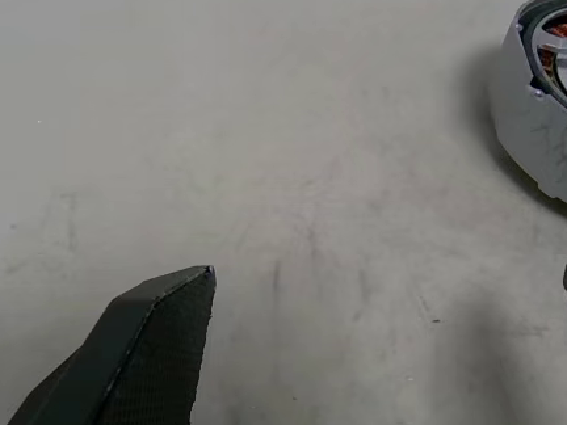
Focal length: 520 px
Q: From where the camera stands, is the spot at [306, 316] or the spot at [335, 152] closer?
A: The spot at [306, 316]
Q: Depth of the spot at [208, 172] from the viewer? Report lengths in centimetres.
A: 12.8 centimeters
Q: Does the spot at [134, 227] sit beyond the 20 centimeters mark from the camera? (Y/N)
A: N
Q: which is nearer, the spot at [259, 168] or the spot at [141, 297]
A: The spot at [141, 297]
Q: what is distance between the spot at [328, 322] and the spot at [208, 172]
Report lengths in centimetres.
A: 4.9 centimeters
Q: What is the distance between the camera and the spot at [328, 322]? Report lengths in centimetres.
A: 10.3 centimeters
